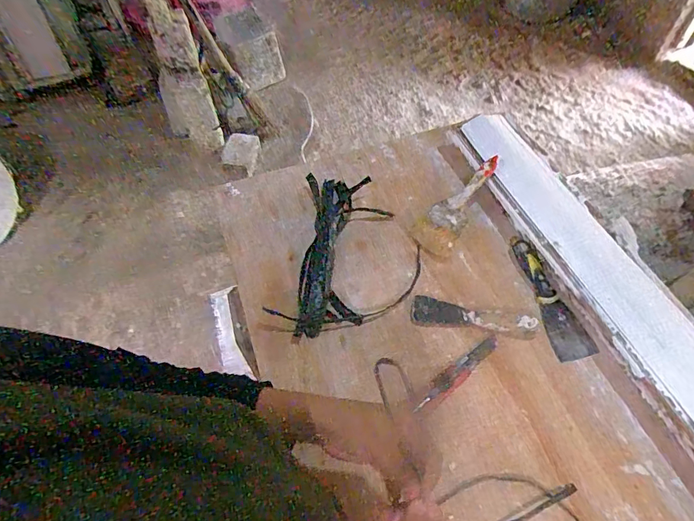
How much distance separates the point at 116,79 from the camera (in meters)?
1.84

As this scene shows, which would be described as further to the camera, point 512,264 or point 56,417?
point 512,264

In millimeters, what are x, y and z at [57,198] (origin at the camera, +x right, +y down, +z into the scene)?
(-1209, -260, 1778)

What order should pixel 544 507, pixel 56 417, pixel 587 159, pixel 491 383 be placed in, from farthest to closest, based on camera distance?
1. pixel 587 159
2. pixel 491 383
3. pixel 544 507
4. pixel 56 417

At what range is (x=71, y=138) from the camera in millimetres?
1873

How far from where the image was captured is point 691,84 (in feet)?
6.90

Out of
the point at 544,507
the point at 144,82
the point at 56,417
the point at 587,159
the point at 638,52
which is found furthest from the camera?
the point at 638,52

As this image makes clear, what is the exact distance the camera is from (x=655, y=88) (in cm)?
212.8

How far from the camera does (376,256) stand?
67.5cm

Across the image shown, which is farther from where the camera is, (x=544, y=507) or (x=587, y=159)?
(x=587, y=159)

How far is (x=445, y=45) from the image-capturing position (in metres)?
2.40

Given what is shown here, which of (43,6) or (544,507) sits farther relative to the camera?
(43,6)

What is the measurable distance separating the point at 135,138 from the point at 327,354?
5.722ft

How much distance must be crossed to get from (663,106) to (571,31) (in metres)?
0.65

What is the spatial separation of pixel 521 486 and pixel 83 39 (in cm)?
221.6

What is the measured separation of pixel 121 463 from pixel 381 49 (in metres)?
2.54

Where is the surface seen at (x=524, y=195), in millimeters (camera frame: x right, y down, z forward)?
(283, -104, 680)

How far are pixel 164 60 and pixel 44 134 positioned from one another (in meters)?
0.71

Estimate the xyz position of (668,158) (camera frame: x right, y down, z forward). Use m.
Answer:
(1.394, -0.441, 1.850)

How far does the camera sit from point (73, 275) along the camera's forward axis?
1.57 m

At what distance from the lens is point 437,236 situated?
26.72 inches

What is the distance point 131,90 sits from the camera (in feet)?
5.97

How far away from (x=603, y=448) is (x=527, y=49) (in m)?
2.29
